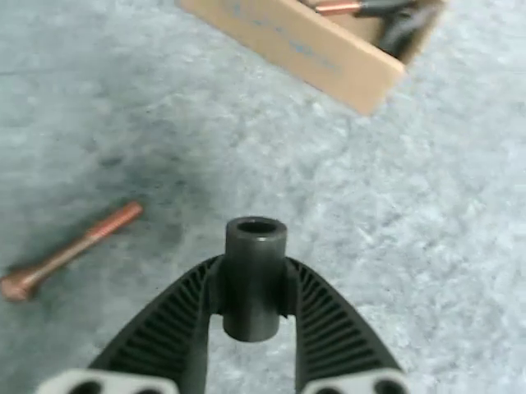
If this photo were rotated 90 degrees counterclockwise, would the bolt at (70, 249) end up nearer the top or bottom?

bottom

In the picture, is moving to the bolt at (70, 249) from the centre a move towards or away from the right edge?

away from

